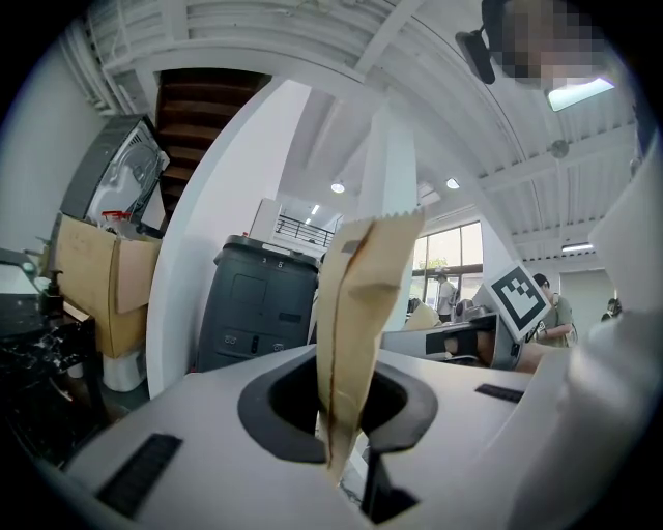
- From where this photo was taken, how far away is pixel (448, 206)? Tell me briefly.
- Roughly 5.000 metres.
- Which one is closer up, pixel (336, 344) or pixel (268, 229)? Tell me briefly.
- Pixel (336, 344).
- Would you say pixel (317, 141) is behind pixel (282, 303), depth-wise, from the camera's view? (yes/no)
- yes
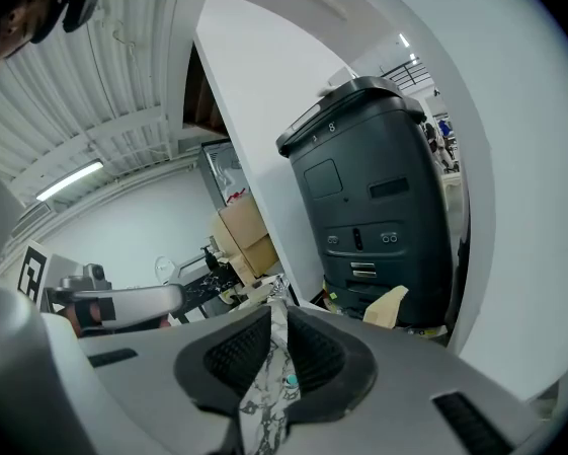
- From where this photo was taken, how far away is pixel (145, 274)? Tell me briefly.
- Roughly 2.249 metres.
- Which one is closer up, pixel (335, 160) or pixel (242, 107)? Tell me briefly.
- Pixel (335, 160).
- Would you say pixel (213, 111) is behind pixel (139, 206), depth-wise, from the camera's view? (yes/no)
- no
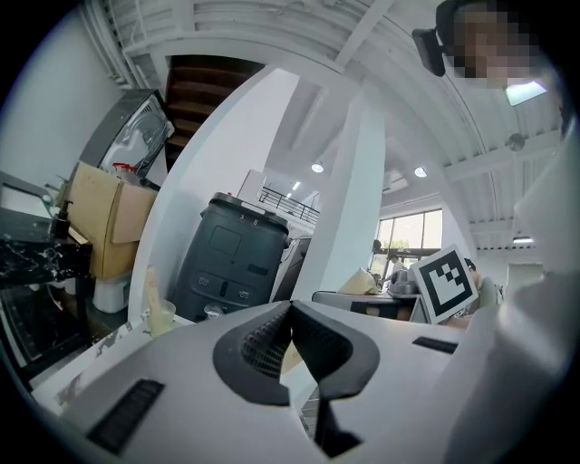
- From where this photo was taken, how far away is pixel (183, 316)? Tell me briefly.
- Roughly 0.582 metres.
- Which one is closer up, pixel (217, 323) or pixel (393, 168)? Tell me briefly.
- Pixel (217, 323).
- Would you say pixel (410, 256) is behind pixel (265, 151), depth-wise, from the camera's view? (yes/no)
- yes
